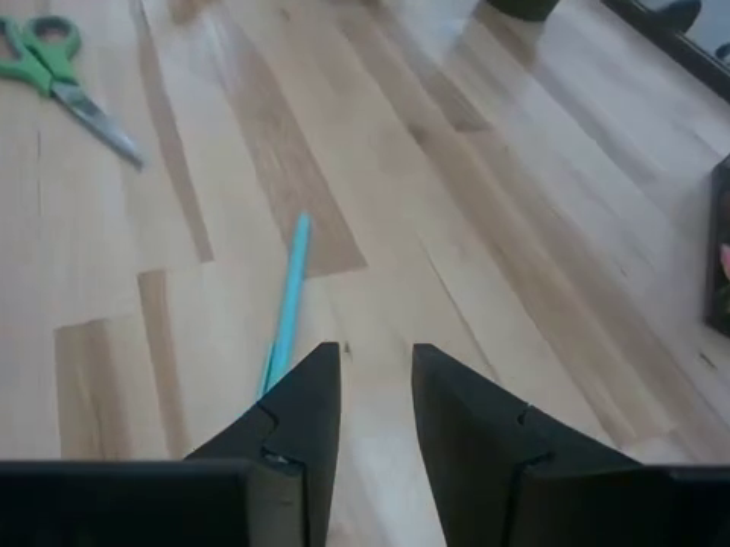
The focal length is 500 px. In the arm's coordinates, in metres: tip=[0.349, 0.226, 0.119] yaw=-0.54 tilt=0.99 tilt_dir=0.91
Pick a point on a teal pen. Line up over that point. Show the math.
Teal pen: pixel (285, 304)
Spot straight below the gripper: (299, 494)
Offset right in the picture ≈ -0.012 m
Offset up in the picture ≈ 0.099 m
Picture right, in the arm's axes = (cos(yaw), sin(yaw)) = (cos(-0.54), sin(-0.54)) = (0.858, -0.514)
Picture up, in the arm's axes = (-sin(yaw), cos(yaw)) = (0.514, 0.858)
Move = offset right · picture right + offset up · picture up = -0.012 · (0.858, -0.514) + 0.099 · (0.514, 0.858) = (0.041, 0.091) m
Goal = tip + move = (0.349, 0.226) + (0.041, 0.091) = (0.390, 0.317) m
Length of the move = √(0.041² + 0.091²) = 0.100 m
Lined up before the move (within 0.02 m)? 0.100 ≥ 0.02, so no
